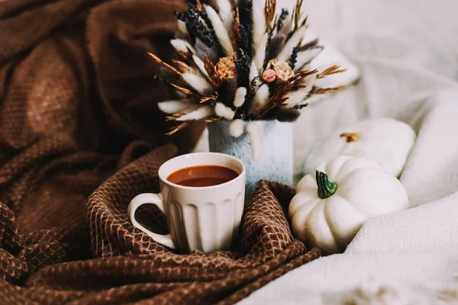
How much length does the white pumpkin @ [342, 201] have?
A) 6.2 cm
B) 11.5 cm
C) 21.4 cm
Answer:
B
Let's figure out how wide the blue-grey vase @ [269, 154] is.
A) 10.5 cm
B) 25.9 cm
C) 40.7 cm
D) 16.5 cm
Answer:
A
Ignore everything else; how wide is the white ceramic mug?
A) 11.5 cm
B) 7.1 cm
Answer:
A
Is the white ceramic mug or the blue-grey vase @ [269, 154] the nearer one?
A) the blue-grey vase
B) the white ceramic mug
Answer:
B
